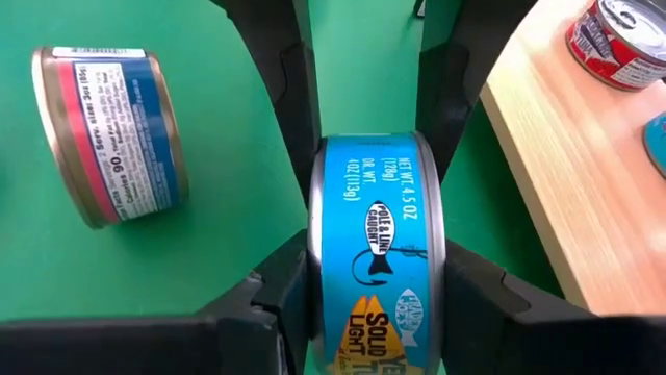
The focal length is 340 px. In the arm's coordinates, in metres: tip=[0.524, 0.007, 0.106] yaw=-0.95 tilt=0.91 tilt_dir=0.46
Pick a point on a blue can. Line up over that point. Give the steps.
Blue can: at (380, 250)
Spot straight below the gripper: (366, 244)
Error right in the picture ≈ -0.003 m
Error up in the picture ≈ -0.010 m
Picture right, in the arm's axes = (cos(yaw), sin(yaw)) = (cos(-0.95), sin(-0.95)) = (0.582, -0.813)
Picture up, in the arm's axes = (-sin(yaw), cos(yaw)) = (0.813, 0.582)
Move = error right × picture right + error up × picture up = -0.003 × (0.582, -0.813) + (-0.010) × (0.813, 0.582) = (-0.010, -0.003) m
Target = tip + move = (0.524, 0.007) + (-0.010, -0.003) = (0.514, 0.004) m
Length of the move = √((-0.010)² + (-0.003)²) = 0.010 m
Lined up before moving (within 0.02 m)? 0.010 < 0.02, so yes
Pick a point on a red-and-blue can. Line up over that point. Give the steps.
Red-and-blue can: at (109, 135)
Spot straight below the gripper: (366, 244)
Error right in the picture ≈ -0.096 m
Error up in the picture ≈ 0.044 m
Picture right, in the arm's axes = (cos(yaw), sin(yaw)) = (cos(-0.95), sin(-0.95)) = (0.582, -0.813)
Picture up, in the arm's axes = (-sin(yaw), cos(yaw)) = (0.813, 0.582)
Move = error right × picture right + error up × picture up = -0.096 × (0.582, -0.813) + 0.044 × (0.813, 0.582) = (-0.020, 0.104) m
Target = tip + move = (0.524, 0.007) + (-0.020, 0.104) = (0.504, 0.111) m
Length of the move = √((-0.020)² + 0.104²) = 0.106 m
Lined up before moving (within 0.02 m)? 0.106 ≥ 0.02, so no
